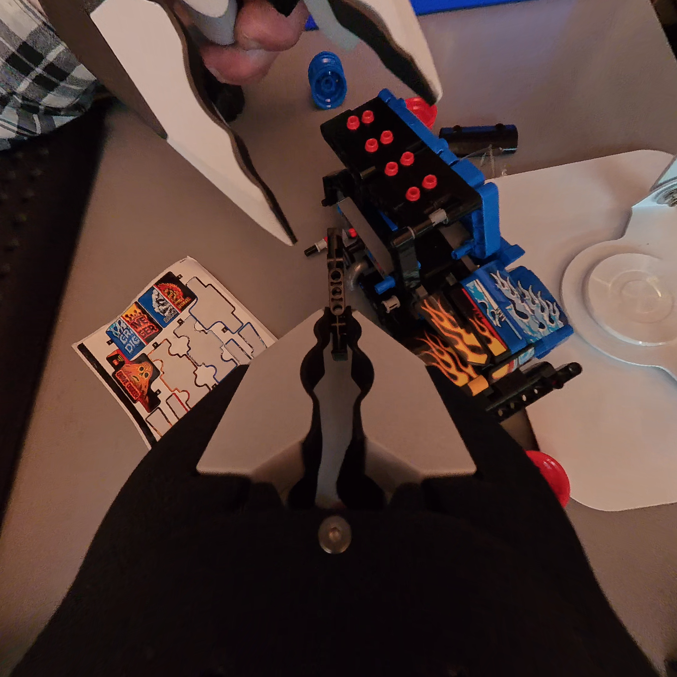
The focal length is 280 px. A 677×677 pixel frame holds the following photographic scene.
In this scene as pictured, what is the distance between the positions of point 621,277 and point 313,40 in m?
0.341

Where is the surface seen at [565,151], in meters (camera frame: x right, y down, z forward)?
(0.178, -0.147, 0.223)

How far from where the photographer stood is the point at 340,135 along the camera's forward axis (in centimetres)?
13.3

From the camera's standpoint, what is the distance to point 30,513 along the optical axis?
0.599 feet

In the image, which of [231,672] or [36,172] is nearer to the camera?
[231,672]

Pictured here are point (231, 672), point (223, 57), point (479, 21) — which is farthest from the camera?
point (479, 21)

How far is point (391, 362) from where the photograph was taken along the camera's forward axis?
0.096 m

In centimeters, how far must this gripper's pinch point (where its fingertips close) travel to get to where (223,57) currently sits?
15.6

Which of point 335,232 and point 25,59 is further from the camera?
point 25,59

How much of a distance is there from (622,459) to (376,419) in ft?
0.592

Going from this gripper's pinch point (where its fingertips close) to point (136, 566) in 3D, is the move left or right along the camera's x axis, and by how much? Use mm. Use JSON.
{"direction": "left", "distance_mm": 34}

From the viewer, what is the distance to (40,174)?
23.1cm

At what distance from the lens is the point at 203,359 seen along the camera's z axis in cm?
20.1

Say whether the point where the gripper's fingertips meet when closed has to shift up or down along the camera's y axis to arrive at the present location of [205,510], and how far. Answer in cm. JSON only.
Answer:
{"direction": "down", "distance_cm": 4.9}

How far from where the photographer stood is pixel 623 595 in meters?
0.148

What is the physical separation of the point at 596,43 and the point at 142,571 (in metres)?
0.443

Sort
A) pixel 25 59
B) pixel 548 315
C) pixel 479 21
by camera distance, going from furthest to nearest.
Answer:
1. pixel 479 21
2. pixel 25 59
3. pixel 548 315

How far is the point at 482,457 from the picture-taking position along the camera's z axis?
0.219 feet

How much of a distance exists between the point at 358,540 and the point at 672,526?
0.217 meters

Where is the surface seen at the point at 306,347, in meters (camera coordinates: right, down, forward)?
(-0.012, 0.003, 0.103)

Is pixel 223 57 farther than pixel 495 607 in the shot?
Yes

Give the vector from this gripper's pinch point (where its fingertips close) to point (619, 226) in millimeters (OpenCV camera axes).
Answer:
(196, -64, 47)

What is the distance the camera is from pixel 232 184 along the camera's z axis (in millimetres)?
124

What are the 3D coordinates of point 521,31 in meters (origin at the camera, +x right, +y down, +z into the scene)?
(0.168, -0.281, 0.261)

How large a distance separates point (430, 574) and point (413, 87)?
0.533 ft

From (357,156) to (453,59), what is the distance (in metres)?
0.235

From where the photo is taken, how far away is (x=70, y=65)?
205 millimetres
